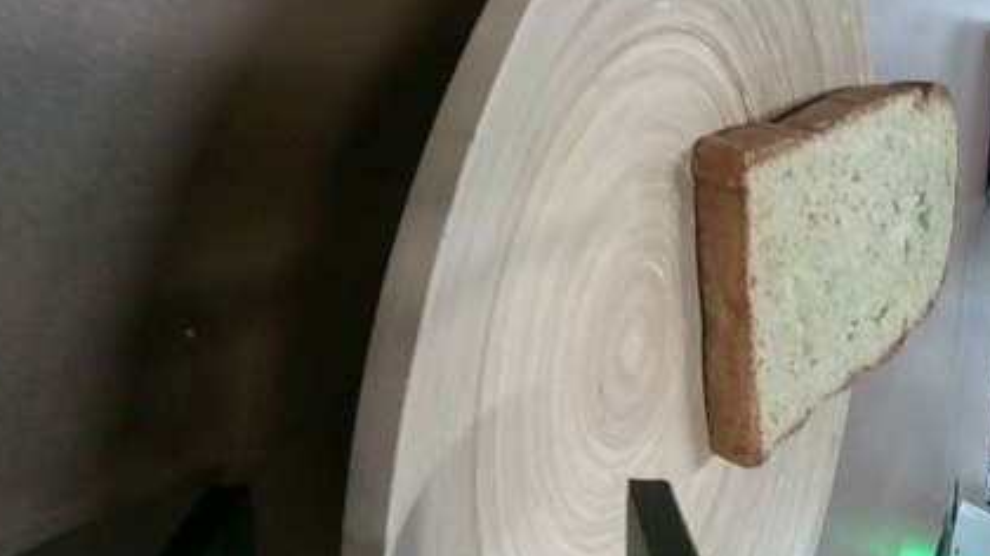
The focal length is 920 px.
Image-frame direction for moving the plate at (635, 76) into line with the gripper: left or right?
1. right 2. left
2
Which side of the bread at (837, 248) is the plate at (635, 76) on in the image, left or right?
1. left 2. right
1
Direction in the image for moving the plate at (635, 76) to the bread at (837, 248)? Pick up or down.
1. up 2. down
2
